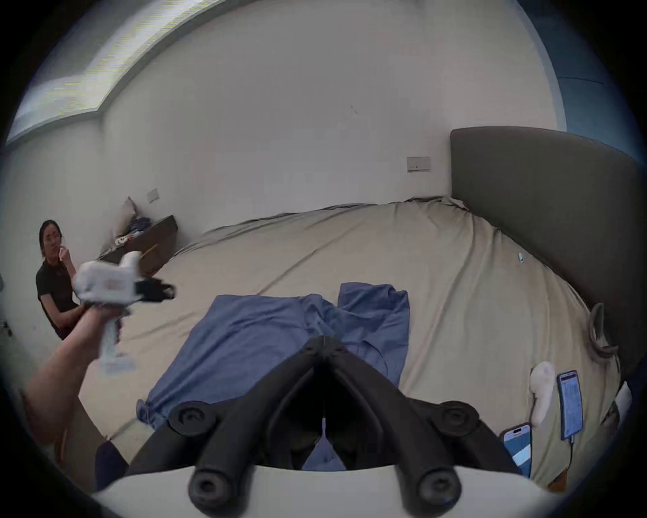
camera depth of the spot at pixel <440, 320> ... 14.8 in
bed position in the image ... <195, 287>
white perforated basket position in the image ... No white perforated basket in view
distance between the spot at pixel <484, 247> and the spot at pixel <444, 307> ... 15.8 in
